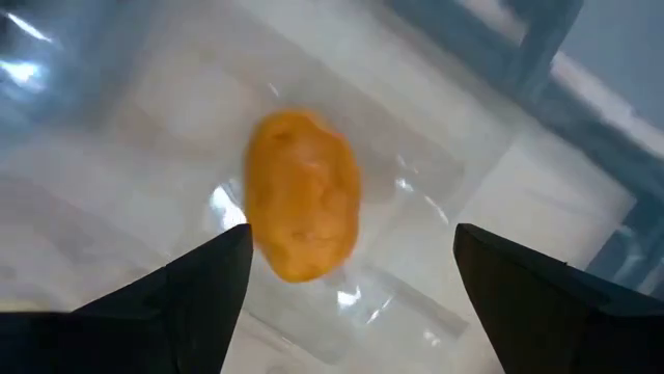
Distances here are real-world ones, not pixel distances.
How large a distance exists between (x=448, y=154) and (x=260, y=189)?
0.13 metres

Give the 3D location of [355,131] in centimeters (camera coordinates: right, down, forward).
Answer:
(1.6, -3.5, 22.1)

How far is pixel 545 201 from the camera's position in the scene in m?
0.23

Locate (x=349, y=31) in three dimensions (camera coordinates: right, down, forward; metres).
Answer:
(0.012, -0.097, 0.213)

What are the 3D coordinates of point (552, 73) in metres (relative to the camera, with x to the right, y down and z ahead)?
(0.136, -0.068, 0.205)

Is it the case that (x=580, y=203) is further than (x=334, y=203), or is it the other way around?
(x=580, y=203)

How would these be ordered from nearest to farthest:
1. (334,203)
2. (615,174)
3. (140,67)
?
1. (334,203)
2. (140,67)
3. (615,174)

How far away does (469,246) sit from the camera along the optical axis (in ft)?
0.32

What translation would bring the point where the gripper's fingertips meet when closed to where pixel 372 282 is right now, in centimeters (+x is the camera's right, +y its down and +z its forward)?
(1.9, 4.8, 12.4)

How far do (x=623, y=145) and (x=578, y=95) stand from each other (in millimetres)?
47

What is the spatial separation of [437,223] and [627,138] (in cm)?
13.0

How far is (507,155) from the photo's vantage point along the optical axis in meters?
0.23

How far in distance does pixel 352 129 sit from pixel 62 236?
0.660ft

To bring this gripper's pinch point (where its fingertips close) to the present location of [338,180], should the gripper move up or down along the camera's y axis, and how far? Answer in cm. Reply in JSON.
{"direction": "up", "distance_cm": 2.1}

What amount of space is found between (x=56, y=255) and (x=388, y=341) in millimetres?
231

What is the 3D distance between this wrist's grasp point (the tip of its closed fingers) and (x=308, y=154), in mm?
71

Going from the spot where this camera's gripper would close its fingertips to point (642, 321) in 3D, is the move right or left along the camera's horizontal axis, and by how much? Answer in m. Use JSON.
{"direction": "right", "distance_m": 0.036}

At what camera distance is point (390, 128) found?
0.22 m

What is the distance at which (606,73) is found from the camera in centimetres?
22.6

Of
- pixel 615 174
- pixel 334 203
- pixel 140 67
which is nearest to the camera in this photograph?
pixel 334 203

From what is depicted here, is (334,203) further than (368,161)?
No

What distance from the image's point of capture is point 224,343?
0.09 meters

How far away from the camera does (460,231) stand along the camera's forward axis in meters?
0.11

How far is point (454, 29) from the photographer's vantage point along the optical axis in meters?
0.21

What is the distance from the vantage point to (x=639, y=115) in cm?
23.0

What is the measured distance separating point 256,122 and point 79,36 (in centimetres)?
11.9
